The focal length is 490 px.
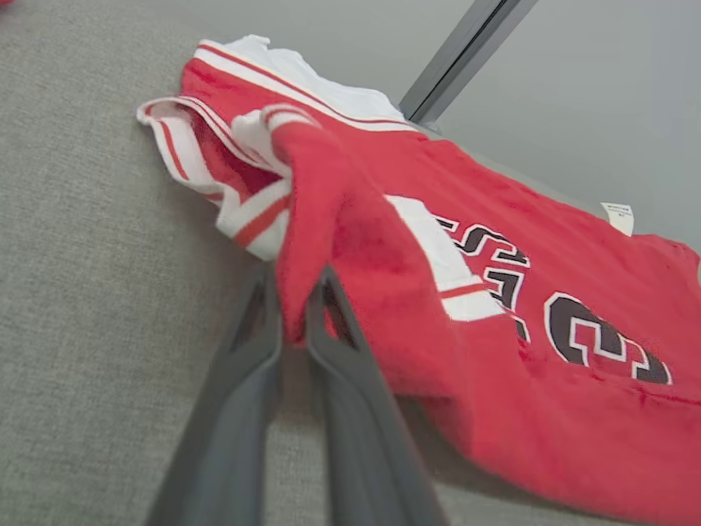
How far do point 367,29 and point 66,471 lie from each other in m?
0.600

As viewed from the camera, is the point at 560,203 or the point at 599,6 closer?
the point at 560,203

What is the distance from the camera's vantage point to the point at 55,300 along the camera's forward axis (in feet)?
0.492

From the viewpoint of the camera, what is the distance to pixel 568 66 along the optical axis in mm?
662

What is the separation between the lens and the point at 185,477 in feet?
0.194

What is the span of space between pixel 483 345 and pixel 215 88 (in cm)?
19.0

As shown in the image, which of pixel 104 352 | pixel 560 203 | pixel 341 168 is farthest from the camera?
pixel 560 203

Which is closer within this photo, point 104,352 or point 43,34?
point 104,352

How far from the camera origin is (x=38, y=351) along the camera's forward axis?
5.47 inches

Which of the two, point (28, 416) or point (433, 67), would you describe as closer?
point (28, 416)

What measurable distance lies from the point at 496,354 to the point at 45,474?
0.164m

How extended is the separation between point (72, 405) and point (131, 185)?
93 millimetres

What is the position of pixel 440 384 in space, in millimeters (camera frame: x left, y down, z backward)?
(-25, 34, -143)

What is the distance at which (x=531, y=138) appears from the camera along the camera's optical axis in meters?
0.749

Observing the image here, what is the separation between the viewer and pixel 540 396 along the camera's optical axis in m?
0.219

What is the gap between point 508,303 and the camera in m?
0.269

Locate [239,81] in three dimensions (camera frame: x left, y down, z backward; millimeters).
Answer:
(63, -104, -271)

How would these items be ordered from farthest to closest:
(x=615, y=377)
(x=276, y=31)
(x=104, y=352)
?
1. (x=276, y=31)
2. (x=615, y=377)
3. (x=104, y=352)

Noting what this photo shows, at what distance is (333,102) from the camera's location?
31.4 cm

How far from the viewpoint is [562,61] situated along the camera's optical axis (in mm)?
657

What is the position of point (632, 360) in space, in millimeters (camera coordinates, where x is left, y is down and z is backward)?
(-153, 53, -281)

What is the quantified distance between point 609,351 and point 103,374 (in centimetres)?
25.3
